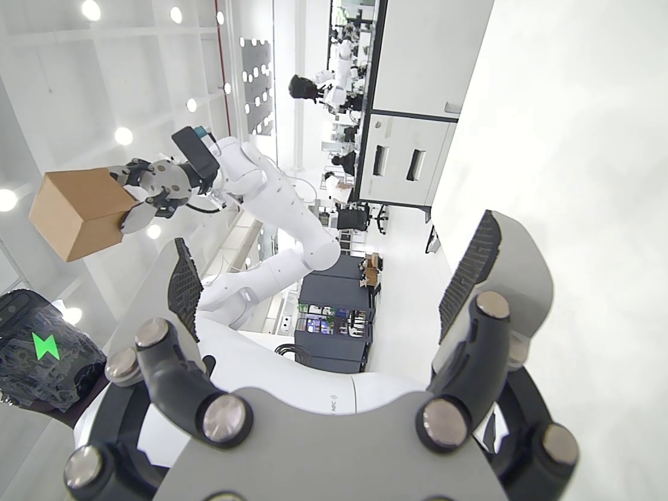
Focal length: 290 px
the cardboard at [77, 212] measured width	12 centimetres.
